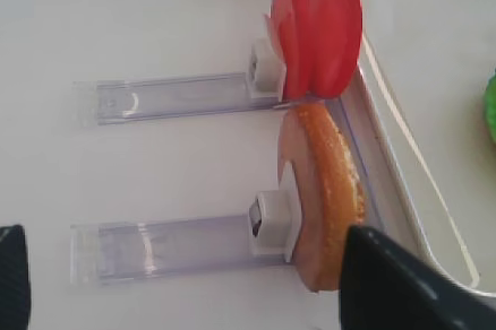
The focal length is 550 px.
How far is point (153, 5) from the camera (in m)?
0.456
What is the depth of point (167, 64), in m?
0.416
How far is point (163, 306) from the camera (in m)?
0.311
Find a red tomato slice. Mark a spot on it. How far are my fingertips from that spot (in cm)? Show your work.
Where the fingertips would meet: pixel (185, 247), depth ≈ 12.1 cm
Red tomato slice: pixel (335, 11), depth ≈ 33.8 cm
Forward = object depth - fingertip depth = 33.8 - 12.1 = 21.7 cm
Right of the fingertips ≈ 9.3 cm
Down from the fingertips ≈ -9.4 cm
Total distance = sqrt(forward^2 + right^2 + down^2) = sqrt(21.7^2 + 9.3^2 + (-9.4)^2) = 25.4 cm
